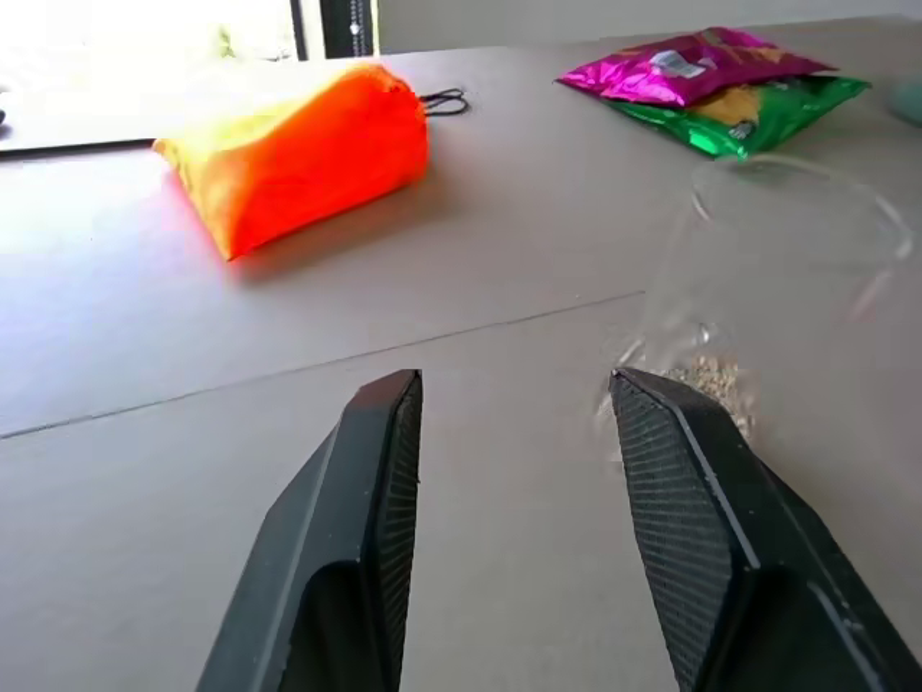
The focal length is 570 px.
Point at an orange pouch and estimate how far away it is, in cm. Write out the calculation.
Location: (298, 162)
Opposite edges: (192, 200), (422, 108)
Size in pixels = √((422 − 192)² + (200 − 108)²) = 248 px
Actual size ≈ 15.8 cm
Distance from the camera = focal length × actual size ÷ size in pixels = 570 × 15.8 ÷ 248 = 36.3 cm
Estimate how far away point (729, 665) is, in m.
0.06
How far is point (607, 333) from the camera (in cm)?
31.2
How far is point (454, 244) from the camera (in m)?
0.36
